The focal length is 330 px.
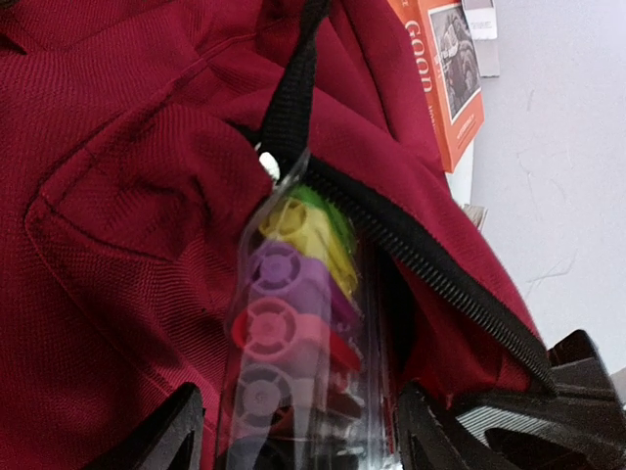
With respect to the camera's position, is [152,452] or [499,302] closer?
[152,452]

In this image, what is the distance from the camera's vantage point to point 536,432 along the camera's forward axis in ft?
0.255

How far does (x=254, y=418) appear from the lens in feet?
0.212

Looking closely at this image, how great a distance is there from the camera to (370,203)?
0.084 metres

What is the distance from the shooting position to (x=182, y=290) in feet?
0.344

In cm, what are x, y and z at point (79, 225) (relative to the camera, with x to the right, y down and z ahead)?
(-6.3, -0.1, 7.9)

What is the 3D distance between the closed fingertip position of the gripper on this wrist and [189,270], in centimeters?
5.5

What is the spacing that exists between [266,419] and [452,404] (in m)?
0.062

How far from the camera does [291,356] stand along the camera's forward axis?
71 mm

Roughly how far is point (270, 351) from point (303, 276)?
0.063 feet

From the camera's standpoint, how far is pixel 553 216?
50.1 cm

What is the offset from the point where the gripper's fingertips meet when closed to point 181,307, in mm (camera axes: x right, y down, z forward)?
(-42, -25, 13)

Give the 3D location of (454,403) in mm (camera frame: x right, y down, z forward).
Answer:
(47, 55, 88)

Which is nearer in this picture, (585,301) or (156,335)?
(156,335)

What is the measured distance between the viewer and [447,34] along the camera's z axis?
321 mm

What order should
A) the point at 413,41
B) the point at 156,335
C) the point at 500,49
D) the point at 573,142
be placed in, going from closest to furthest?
the point at 156,335 < the point at 413,41 < the point at 573,142 < the point at 500,49

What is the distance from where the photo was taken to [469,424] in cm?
8.4

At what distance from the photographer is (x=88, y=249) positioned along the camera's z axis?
0.265 ft

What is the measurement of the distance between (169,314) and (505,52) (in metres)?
0.719

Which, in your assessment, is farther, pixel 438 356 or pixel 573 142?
pixel 573 142

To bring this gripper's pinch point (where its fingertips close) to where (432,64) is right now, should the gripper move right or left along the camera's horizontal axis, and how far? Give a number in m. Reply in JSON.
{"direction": "right", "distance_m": 0.133}

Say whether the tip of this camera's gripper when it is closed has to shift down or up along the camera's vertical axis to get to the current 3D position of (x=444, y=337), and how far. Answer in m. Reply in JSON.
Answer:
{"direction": "up", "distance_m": 0.020}

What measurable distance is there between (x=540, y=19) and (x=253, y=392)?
0.765m

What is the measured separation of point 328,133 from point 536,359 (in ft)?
0.305

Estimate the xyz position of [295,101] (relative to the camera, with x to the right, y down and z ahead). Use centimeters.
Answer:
(-0.3, -3.9, 9.7)

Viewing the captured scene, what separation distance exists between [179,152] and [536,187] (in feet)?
2.085

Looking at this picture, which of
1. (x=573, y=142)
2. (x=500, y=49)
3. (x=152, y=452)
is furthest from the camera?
(x=500, y=49)
